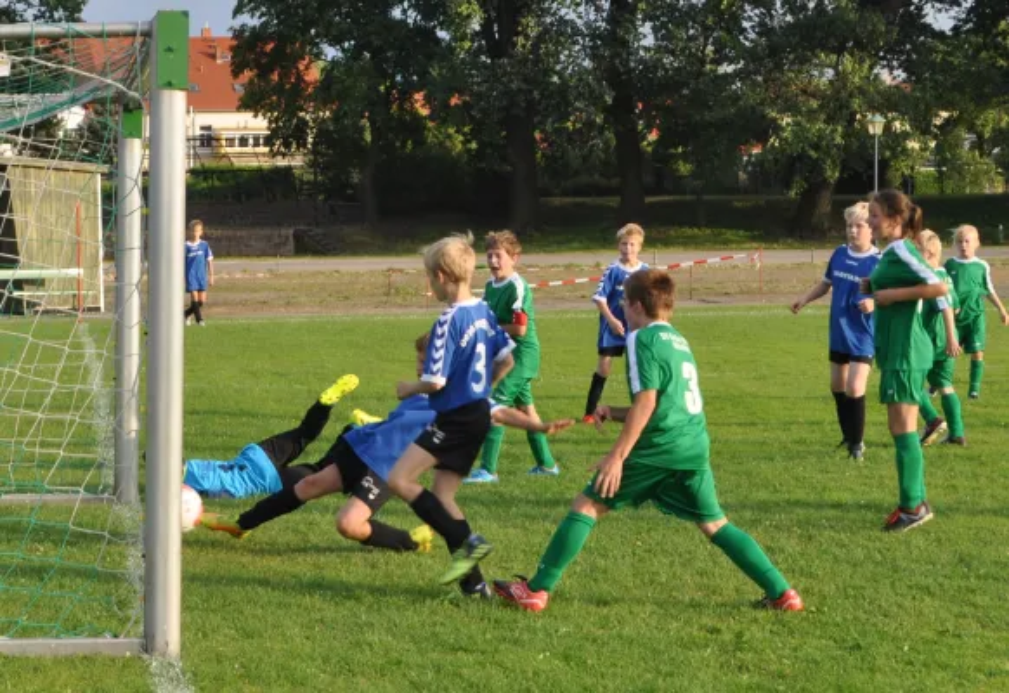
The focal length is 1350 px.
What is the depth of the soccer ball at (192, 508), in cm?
687.1
